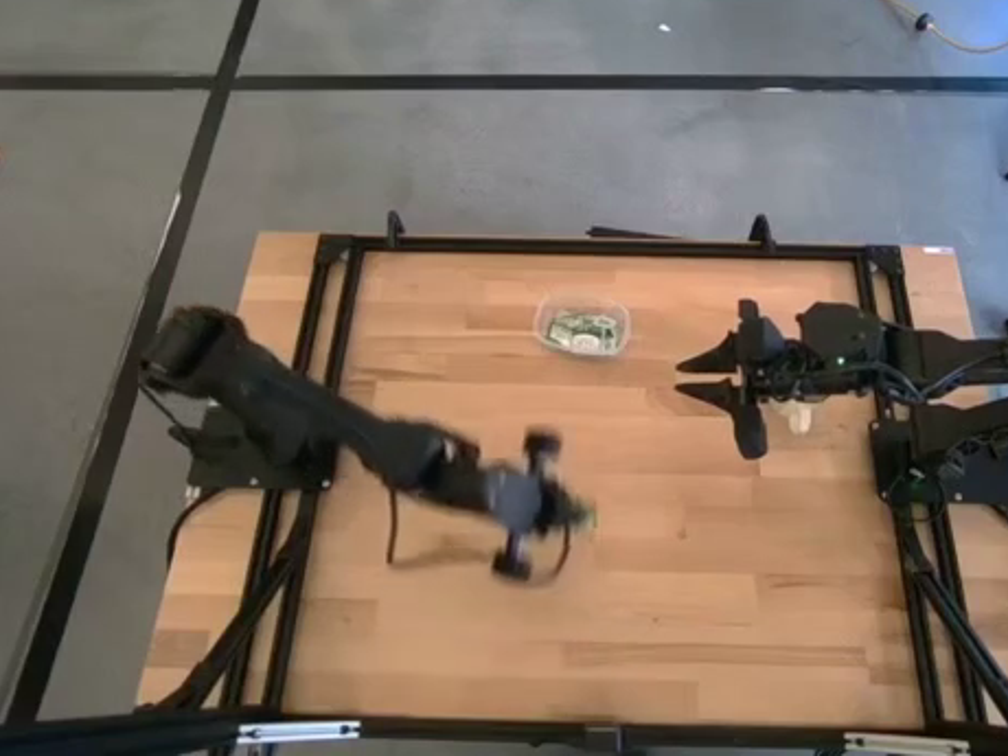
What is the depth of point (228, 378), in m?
0.651
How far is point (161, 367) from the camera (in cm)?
66.6
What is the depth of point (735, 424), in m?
0.743
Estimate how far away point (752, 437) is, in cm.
73.8
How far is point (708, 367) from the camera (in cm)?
83.4
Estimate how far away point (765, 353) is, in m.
0.725
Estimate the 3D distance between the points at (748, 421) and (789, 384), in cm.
7.0
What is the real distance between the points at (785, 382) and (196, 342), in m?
0.608
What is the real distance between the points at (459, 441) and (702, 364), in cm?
29.7
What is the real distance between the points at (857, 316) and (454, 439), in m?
0.429
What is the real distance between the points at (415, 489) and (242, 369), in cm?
20.2
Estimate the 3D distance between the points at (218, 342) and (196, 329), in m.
0.025
